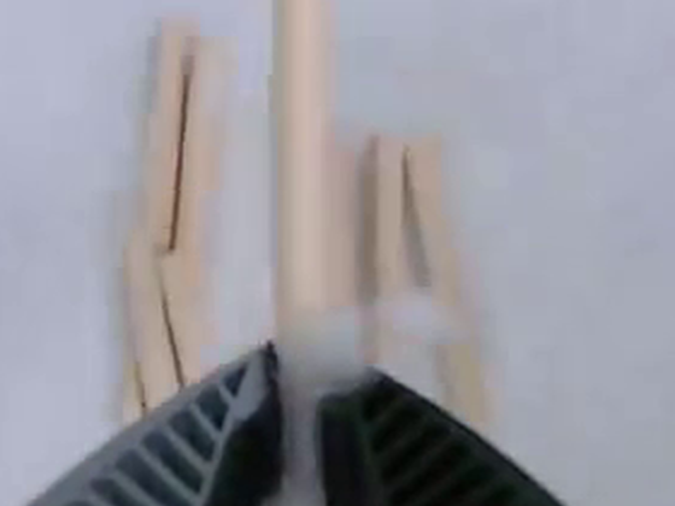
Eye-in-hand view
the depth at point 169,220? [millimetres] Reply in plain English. In this image, the depth of point 169,220 is roughly 192 millimetres.
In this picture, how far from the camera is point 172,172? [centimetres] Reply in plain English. The distance between the lens and point 172,172 is 19.1 centimetres.
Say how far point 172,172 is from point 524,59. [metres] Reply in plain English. distance from point 172,172 to point 524,59 is roughly 0.064 metres
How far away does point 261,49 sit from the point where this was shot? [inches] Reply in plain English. In this image, the depth of point 261,49 is roughly 7.4 inches.
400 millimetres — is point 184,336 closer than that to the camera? yes
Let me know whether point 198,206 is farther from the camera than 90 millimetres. yes
